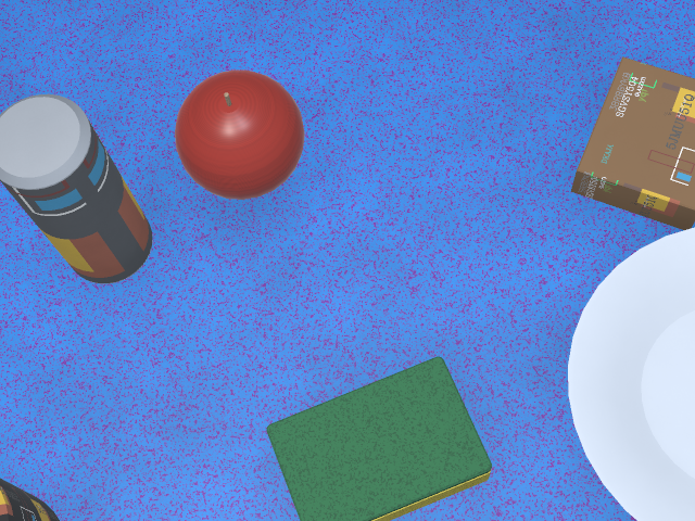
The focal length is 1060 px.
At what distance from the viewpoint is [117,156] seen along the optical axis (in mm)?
660

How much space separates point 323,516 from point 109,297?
18.8 cm

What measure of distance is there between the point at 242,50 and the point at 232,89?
0.100 m

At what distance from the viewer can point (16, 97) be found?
683mm

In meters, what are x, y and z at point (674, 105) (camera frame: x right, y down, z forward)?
(0.186, -0.088, 0.612)

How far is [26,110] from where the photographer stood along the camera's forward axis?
1.703ft

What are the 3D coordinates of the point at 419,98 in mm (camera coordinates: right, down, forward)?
(45, -101, 660)

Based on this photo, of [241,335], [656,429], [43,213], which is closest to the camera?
[43,213]

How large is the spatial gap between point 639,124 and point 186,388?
29.7 centimetres

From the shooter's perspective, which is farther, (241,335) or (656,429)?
(241,335)

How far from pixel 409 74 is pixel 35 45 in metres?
0.249

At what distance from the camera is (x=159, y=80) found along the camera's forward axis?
2.228 ft

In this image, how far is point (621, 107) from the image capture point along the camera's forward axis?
614 millimetres

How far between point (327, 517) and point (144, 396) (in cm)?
13.2

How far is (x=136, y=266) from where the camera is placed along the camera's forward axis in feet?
2.031

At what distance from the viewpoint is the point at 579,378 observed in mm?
565

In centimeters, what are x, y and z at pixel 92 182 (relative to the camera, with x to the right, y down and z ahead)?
(-12.8, -3.9, 52.9)

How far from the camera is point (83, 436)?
591 millimetres

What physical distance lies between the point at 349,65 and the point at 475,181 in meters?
0.114

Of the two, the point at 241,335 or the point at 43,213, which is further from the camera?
the point at 241,335

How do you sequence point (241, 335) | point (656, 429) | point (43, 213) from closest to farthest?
point (43, 213) < point (656, 429) < point (241, 335)

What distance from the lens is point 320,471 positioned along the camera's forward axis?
0.545 metres
